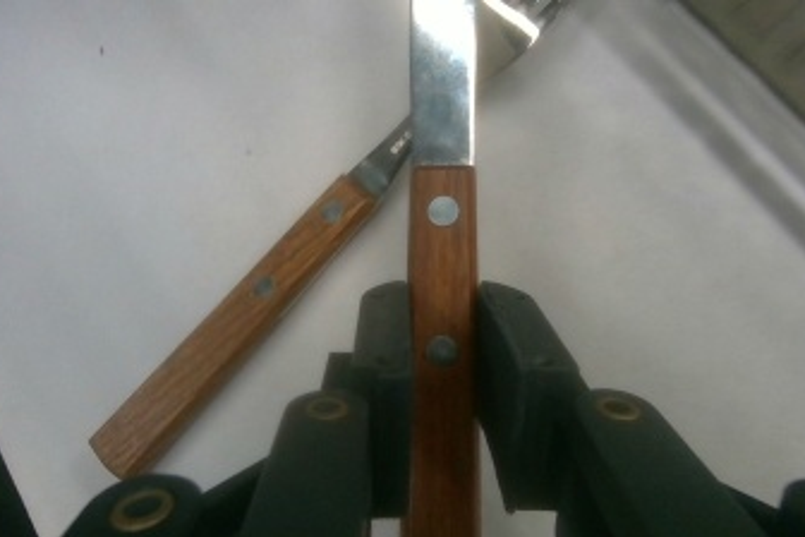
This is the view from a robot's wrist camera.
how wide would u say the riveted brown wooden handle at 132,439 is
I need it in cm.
1.4 cm.
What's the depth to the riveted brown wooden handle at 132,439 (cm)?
13.3 cm.
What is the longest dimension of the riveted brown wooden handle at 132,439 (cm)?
9.7 cm.
